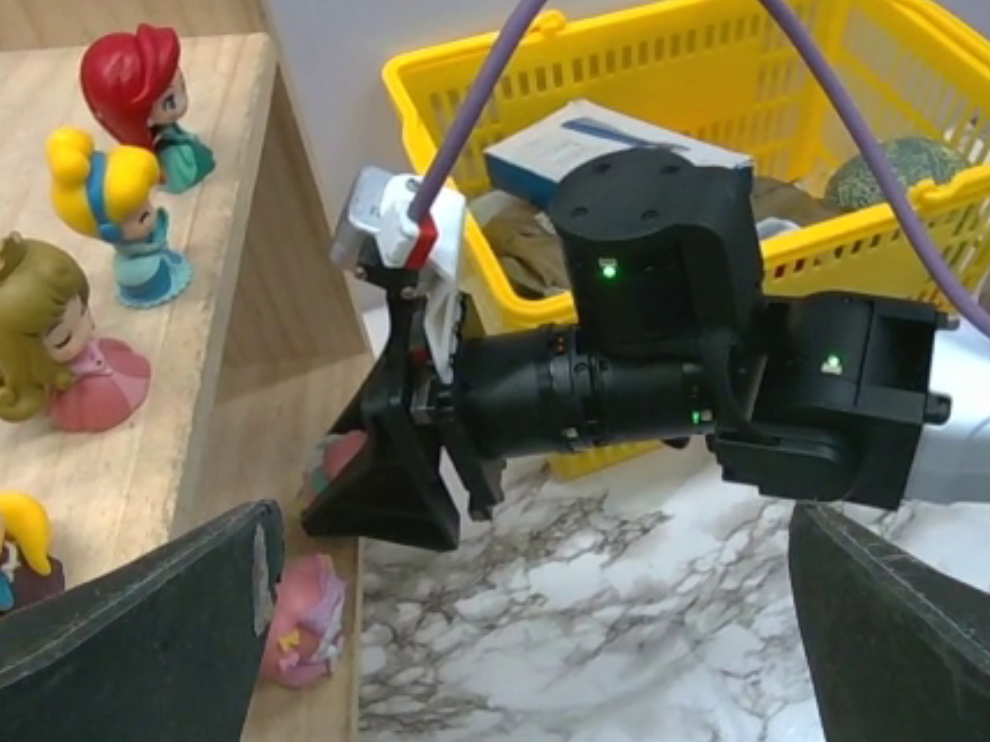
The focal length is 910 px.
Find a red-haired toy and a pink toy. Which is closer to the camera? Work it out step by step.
Red-haired toy: at (135, 91), depth ≈ 30.1 cm
Pink toy: at (304, 641), depth ≈ 40.2 cm
Comparison: 30.1 < 40.2
Closer to the camera: red-haired toy
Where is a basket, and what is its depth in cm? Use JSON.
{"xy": [695, 63], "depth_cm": 82.5}
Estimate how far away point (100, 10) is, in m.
0.381
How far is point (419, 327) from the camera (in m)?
0.365
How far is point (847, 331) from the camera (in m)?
0.362
